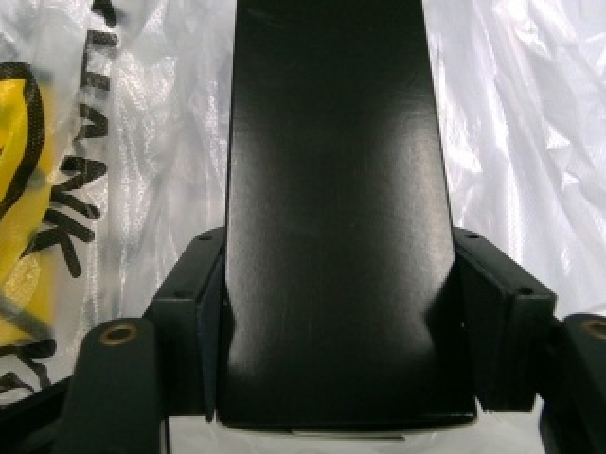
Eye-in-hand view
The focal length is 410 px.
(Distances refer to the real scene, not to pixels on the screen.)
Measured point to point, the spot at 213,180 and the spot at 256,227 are 10.3 centimetres apart.
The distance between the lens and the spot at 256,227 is 8.9 centimetres.
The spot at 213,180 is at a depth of 18.5 centimetres.
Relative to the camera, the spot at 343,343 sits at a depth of 8.1 centimetres.
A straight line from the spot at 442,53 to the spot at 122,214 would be 17.6 centimetres long.
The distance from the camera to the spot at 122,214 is 16.6 centimetres.
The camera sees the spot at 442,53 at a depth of 21.4 centimetres.
